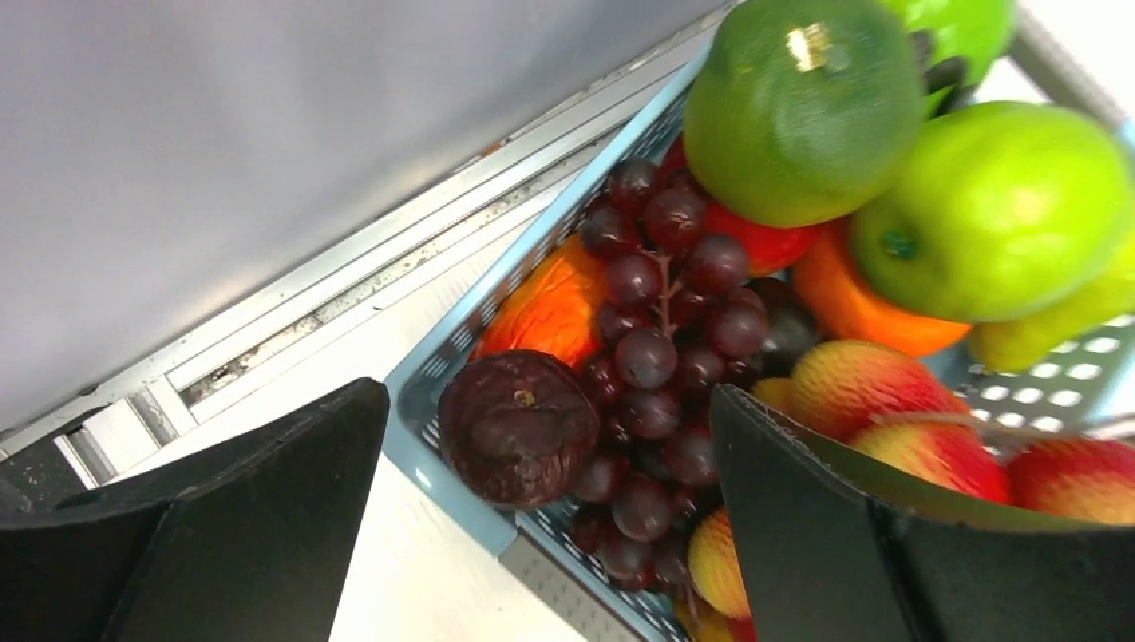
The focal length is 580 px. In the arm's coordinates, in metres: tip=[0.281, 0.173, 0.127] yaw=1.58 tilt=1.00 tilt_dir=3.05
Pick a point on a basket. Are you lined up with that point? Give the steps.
Basket: pixel (449, 448)
Spot straight below the gripper: (533, 393)
Error right in the image ≈ -0.025 m
Error up in the image ≈ -0.018 m
Image right, in the arm's axes = (cos(yaw), sin(yaw)) = (cos(1.58), sin(1.58)) = (-0.009, 1.000)
Image up, in the arm's axes = (-sin(yaw), cos(yaw)) = (-1.000, -0.009)
Move = error right × image right + error up × image up = -0.025 × (-0.009, 1.000) + (-0.018) × (-1.000, -0.009) = (0.018, -0.025) m
New position = tip + move = (0.281, 0.173) + (0.018, -0.025) = (0.299, 0.148) m
Length of the move = √(0.018² + (-0.025)²) = 0.031 m
Lined up (within 0.02 m)? 0.031 ≥ 0.02, so no
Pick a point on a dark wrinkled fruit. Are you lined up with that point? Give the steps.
Dark wrinkled fruit: pixel (519, 425)
Spot straight below the gripper: (533, 393)
Error right in the image ≈ -0.004 m
Error up in the image ≈ -0.010 m
Image right, in the arm's axes = (cos(yaw), sin(yaw)) = (cos(1.58), sin(1.58)) = (-0.009, 1.000)
Image up, in the arm's axes = (-sin(yaw), cos(yaw)) = (-1.000, -0.009)
Move = error right × image right + error up × image up = -0.004 × (-0.009, 1.000) + (-0.010) × (-1.000, -0.009) = (0.010, -0.004) m
New position = tip + move = (0.281, 0.173) + (0.010, -0.004) = (0.291, 0.169) m
Length of the move = √(0.010² + (-0.004)²) = 0.011 m
Lined up (within 0.02 m)? 0.011 < 0.02, so yes
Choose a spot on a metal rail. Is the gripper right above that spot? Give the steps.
Metal rail: pixel (336, 321)
Spot straight below the gripper: (533, 393)
Error right in the image ≈ -0.085 m
Error up in the image ≈ 0.033 m
Image right, in the arm's axes = (cos(yaw), sin(yaw)) = (cos(1.58), sin(1.58)) = (-0.009, 1.000)
Image up, in the arm's axes = (-sin(yaw), cos(yaw)) = (-1.000, -0.009)
Move = error right × image right + error up × image up = -0.085 × (-0.009, 1.000) + 0.033 × (-1.000, -0.009) = (-0.032, -0.085) m
New position = tip + move = (0.281, 0.173) + (-0.032, -0.085) = (0.249, 0.088) m
Length of the move = √((-0.032)² + (-0.085)²) = 0.091 m
Lined up (within 0.02 m)? 0.091 ≥ 0.02, so no
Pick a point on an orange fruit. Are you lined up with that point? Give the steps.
Orange fruit: pixel (548, 305)
Spot straight below the gripper: (533, 393)
Error right in the image ≈ 0.009 m
Error up in the image ≈ 0.033 m
Image right, in the arm's axes = (cos(yaw), sin(yaw)) = (cos(1.58), sin(1.58)) = (-0.009, 1.000)
Image up, in the arm's axes = (-sin(yaw), cos(yaw)) = (-1.000, -0.009)
Move = error right × image right + error up × image up = 0.009 × (-0.009, 1.000) + 0.033 × (-1.000, -0.009) = (-0.033, 0.009) m
New position = tip + move = (0.281, 0.173) + (-0.033, 0.009) = (0.248, 0.182) m
Length of the move = √((-0.033)² + 0.009²) = 0.034 m
Lined up (within 0.02 m)? 0.034 ≥ 0.02, so no
